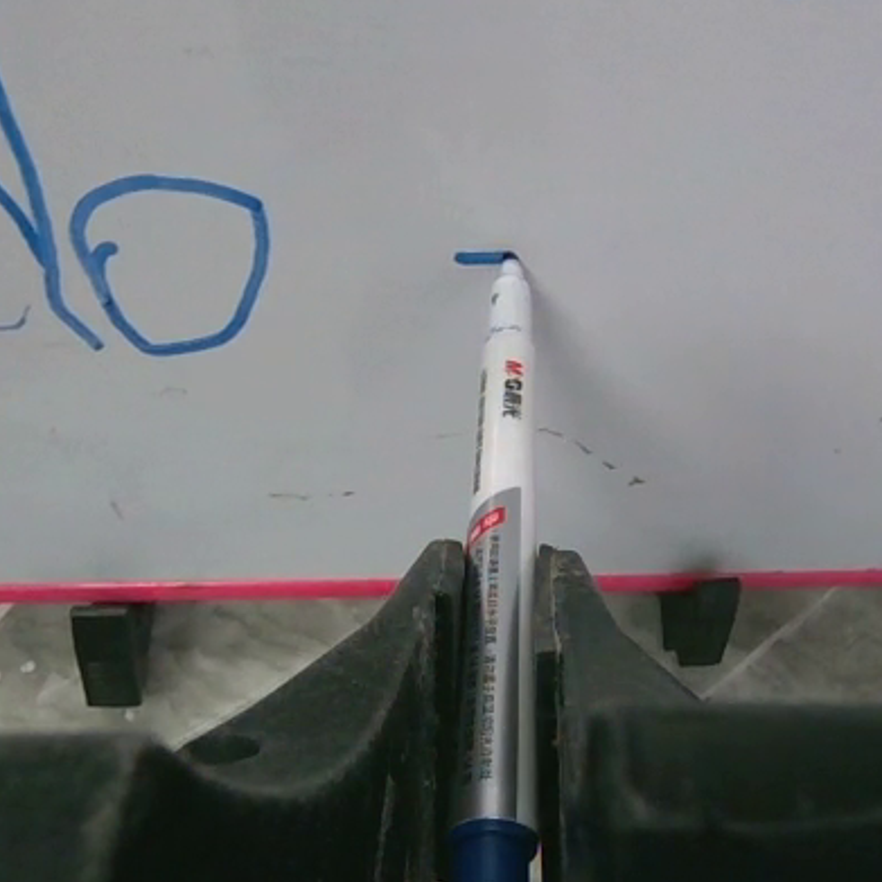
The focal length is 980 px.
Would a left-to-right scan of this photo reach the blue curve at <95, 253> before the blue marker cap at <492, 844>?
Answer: yes
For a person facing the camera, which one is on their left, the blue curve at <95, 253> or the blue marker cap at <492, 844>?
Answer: the blue marker cap
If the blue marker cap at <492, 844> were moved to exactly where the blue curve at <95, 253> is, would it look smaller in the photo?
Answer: yes
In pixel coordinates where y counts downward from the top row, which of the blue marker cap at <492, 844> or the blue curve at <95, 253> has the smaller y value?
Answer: the blue curve
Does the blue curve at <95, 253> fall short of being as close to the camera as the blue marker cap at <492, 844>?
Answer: yes
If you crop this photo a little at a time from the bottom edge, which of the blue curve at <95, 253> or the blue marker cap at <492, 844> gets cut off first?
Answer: the blue marker cap
